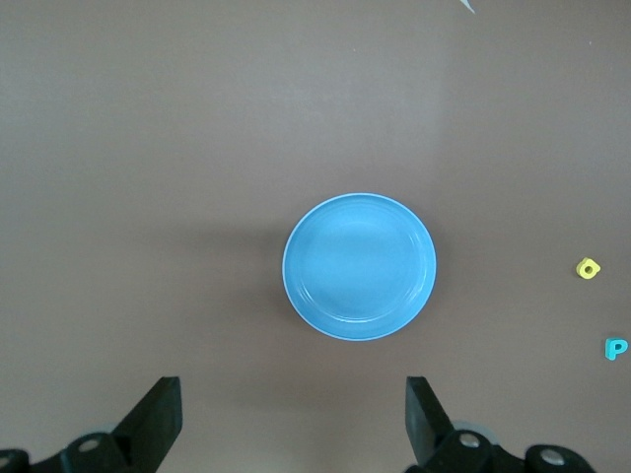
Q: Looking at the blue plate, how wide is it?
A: 0.195 m.
